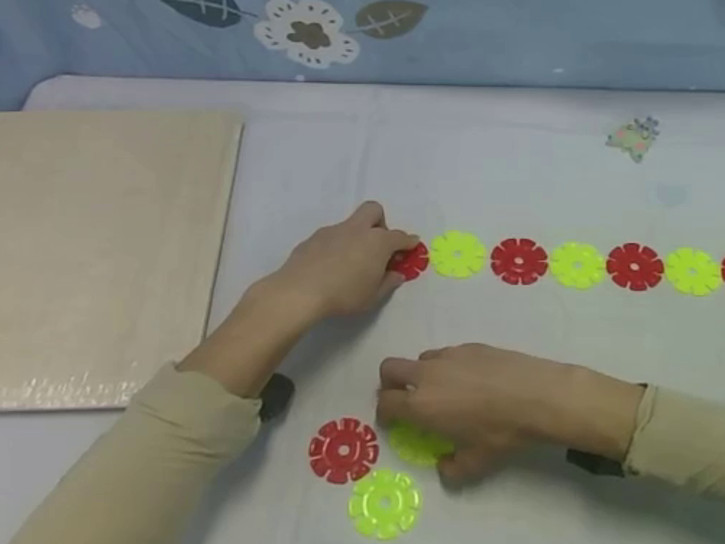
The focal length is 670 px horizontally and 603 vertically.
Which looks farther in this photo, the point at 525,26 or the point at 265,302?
the point at 525,26

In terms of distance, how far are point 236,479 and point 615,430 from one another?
265 millimetres

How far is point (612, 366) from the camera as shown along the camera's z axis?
1.675 feet

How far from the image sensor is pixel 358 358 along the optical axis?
526 mm

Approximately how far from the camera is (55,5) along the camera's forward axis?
61.7 cm

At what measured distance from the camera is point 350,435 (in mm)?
502

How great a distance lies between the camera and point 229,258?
58.4 centimetres

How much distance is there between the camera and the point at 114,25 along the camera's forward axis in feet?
2.075

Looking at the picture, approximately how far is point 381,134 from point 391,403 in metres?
0.295

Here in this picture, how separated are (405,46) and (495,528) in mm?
445

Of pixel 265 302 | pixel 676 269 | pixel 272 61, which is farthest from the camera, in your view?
pixel 272 61

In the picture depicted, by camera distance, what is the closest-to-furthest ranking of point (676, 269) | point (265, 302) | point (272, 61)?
1. point (265, 302)
2. point (676, 269)
3. point (272, 61)

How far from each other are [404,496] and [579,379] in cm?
16.4

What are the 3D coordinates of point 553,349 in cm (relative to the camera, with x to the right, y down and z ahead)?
(15.0, 6.8, 52.1)

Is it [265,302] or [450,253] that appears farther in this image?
[450,253]

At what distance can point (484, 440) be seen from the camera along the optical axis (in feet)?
1.394

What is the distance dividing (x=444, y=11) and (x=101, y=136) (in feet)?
1.086

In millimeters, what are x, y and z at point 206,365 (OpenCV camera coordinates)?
(-87, 58, 418)

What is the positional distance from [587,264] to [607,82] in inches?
8.48

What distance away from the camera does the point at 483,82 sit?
0.632 meters

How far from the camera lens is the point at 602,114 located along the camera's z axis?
61.6cm

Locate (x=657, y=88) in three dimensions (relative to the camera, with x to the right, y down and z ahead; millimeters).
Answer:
(289, -200, 614)
